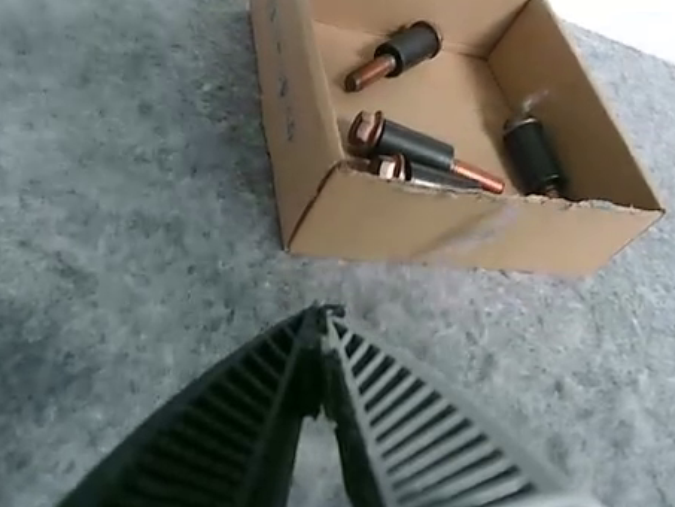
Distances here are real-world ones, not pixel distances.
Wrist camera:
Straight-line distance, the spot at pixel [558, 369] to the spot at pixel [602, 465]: 3.8 centimeters.
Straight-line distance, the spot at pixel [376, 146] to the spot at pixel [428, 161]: 2.4 centimeters.
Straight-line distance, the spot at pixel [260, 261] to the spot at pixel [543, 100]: 17.5 centimeters.
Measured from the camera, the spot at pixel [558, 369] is 26.4 centimeters away.
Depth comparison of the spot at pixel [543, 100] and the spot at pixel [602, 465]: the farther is the spot at pixel [543, 100].
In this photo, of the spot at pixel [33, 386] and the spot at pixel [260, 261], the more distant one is the spot at pixel [260, 261].
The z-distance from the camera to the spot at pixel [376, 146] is 27.9 centimeters.
